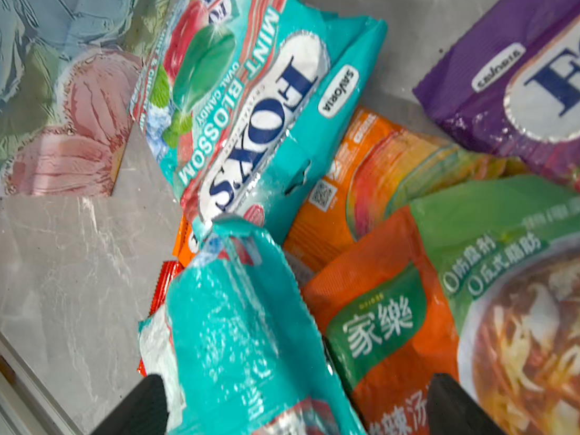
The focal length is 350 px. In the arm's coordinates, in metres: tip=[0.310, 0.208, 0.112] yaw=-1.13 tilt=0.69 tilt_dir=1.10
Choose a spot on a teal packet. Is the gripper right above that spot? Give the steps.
Teal packet: at (256, 70)
Going straight down, the gripper lands at: (339, 343)
Gap right in the picture ≈ -0.049 m
Gap up in the picture ≈ 0.111 m
Picture right, in the arm's axes = (cos(yaw), sin(yaw)) = (cos(-1.13), sin(-1.13)) = (0.427, -0.904)
Picture up, in the arm's axes = (-sin(yaw), cos(yaw)) = (0.904, 0.427)
Move = gap right * picture right + gap up * picture up = -0.049 * (0.427, -0.904) + 0.111 * (0.904, 0.427) = (0.079, 0.092) m
Target = tip + move = (0.310, 0.208) + (0.079, 0.092) = (0.389, 0.300) m
Distance to move = sqrt(0.079^2 + 0.092^2) = 0.121 m
Lined up (within 0.02 m)? 0.121 >= 0.02, so no
